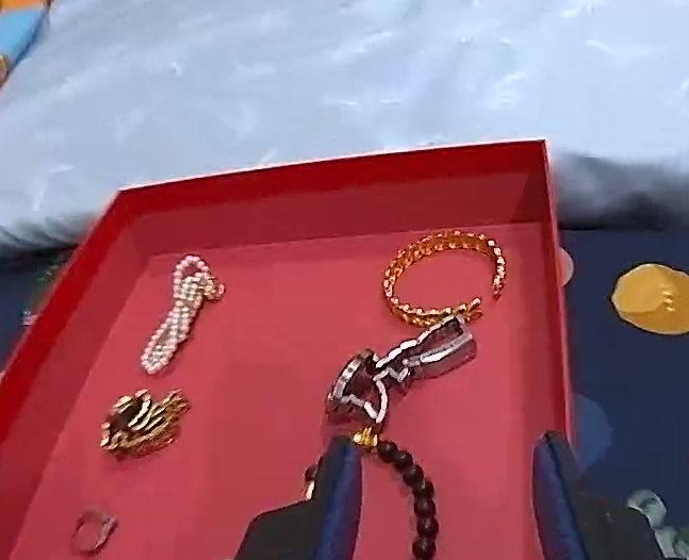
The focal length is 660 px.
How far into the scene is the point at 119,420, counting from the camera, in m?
0.277 metres.

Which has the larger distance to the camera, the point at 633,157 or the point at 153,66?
The point at 153,66.

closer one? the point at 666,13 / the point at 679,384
The point at 679,384.

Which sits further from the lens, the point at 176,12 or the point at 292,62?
The point at 176,12.

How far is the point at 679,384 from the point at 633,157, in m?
0.123 metres.

